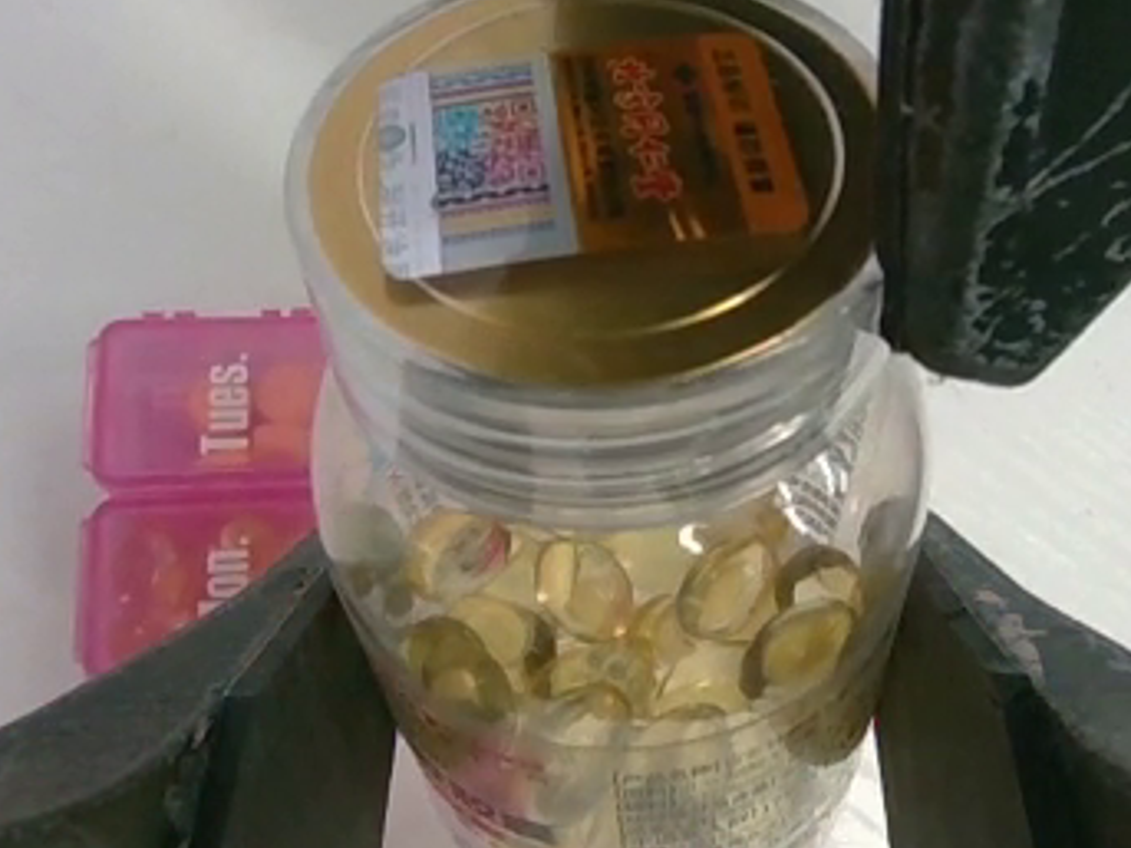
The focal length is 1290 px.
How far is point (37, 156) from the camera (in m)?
0.229
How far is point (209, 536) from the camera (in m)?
0.187
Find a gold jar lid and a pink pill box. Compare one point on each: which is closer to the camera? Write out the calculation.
Gold jar lid: pixel (677, 275), depth ≈ 7.2 cm
Pink pill box: pixel (199, 404), depth ≈ 19.4 cm
Comparison: 7.2 < 19.4
Answer: gold jar lid
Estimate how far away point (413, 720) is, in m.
0.108
